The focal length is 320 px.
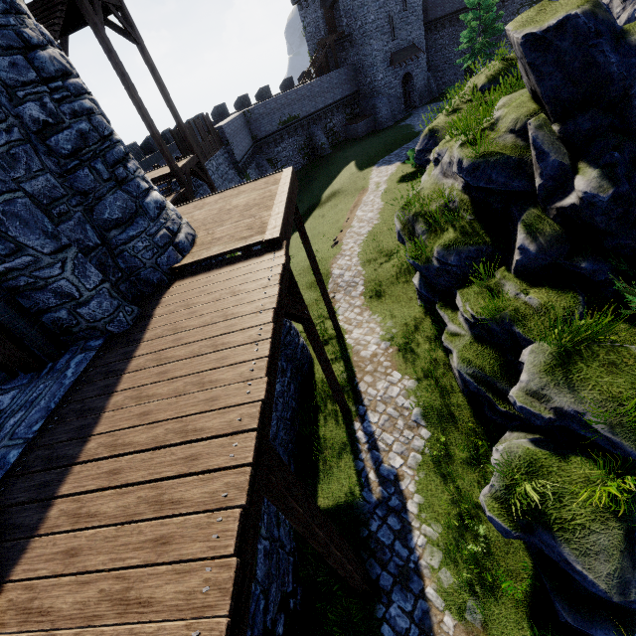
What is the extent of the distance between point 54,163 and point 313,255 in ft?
21.4

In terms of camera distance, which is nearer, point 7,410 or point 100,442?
point 100,442

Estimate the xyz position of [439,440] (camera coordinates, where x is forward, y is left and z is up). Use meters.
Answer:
(8.05, -3.08, -3.11)

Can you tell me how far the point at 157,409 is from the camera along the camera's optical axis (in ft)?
11.7

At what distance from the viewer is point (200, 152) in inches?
750

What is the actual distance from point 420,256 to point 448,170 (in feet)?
9.68

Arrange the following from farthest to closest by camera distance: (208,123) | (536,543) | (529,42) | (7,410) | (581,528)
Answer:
(208,123), (529,42), (536,543), (581,528), (7,410)

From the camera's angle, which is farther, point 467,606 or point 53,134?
point 467,606

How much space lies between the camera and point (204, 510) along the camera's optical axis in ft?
8.28

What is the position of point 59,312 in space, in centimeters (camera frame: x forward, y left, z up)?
(497, 404, 9)

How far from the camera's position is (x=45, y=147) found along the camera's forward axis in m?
4.89

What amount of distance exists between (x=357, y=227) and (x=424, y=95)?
1355 inches

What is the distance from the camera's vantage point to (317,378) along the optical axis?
10.9 metres

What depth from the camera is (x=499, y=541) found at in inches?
248

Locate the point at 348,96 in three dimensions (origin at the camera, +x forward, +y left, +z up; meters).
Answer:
(36.97, -3.52, 25.70)

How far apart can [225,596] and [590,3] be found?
10.3 metres

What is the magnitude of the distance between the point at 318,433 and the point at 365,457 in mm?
1582

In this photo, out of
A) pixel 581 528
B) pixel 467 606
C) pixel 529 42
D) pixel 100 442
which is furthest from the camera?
pixel 529 42

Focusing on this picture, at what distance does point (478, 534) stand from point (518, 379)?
3292 mm

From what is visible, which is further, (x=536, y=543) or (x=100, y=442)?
(x=536, y=543)

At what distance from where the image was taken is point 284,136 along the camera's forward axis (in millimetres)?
33188

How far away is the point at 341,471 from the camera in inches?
331

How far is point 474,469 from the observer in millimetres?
7410
